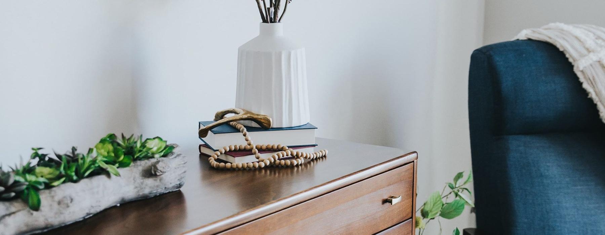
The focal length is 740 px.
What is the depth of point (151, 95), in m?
1.55
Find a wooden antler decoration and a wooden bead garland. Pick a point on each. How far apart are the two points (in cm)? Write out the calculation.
Wooden antler decoration: at (235, 118), depth: about 148.2 cm
Wooden bead garland: at (263, 161), depth: about 143.7 cm
Difference in the image plane: about 10.2 cm
Depth difference = 148.2 - 143.7 = 4.5 cm
Distance = sqrt(difference in the image plane^2 + depth difference^2) = sqrt(10.2^2 + 4.5^2) = 11.1 cm
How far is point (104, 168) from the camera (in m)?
1.17
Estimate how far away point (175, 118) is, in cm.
160.7
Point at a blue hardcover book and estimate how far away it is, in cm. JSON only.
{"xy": [259, 135], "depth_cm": 147.8}
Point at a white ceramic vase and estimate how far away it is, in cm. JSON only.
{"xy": [273, 78], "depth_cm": 150.3}
